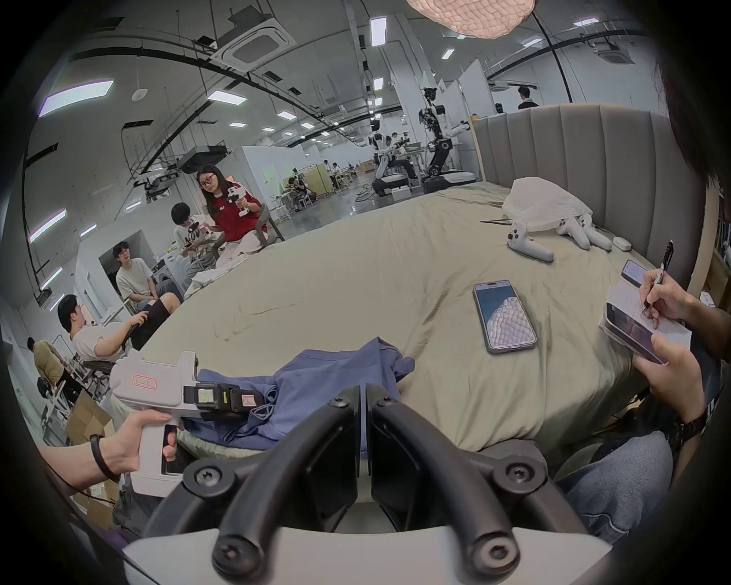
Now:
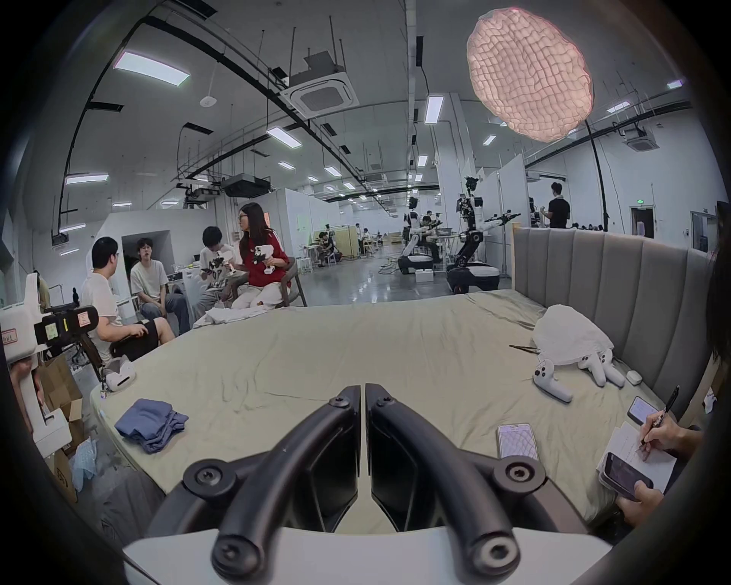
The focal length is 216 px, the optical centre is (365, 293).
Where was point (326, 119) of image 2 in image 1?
[266, 67]
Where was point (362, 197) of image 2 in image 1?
[324, 133]
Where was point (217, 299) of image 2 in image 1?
[202, 268]
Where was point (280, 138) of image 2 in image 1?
[223, 99]
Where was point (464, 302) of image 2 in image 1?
[434, 197]
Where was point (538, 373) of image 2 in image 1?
[511, 236]
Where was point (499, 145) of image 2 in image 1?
[459, 58]
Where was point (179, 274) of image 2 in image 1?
[162, 262]
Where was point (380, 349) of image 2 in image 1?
[352, 249]
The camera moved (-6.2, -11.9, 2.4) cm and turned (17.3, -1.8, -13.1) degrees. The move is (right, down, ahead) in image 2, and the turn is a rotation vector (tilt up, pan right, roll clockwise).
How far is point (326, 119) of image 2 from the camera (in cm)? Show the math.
Same point in image 1: (266, 67)
Lens distortion: too large to triangulate
Depth ≈ 548.8 cm
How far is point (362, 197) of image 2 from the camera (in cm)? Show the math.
Same point in image 1: (324, 133)
Lens distortion: too large to triangulate
Depth ≈ 756.6 cm
